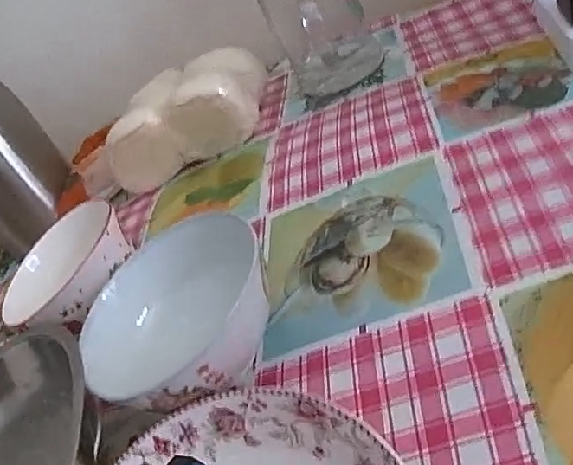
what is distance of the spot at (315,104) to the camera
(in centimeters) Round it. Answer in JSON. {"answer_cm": 46}
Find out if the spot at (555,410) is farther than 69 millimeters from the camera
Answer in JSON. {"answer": true}
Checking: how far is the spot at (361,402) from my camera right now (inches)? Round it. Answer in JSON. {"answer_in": 9}
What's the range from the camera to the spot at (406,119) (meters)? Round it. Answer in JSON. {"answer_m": 0.36}
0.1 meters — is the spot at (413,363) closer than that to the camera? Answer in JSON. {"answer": false}
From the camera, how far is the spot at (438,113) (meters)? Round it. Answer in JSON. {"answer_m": 0.35}
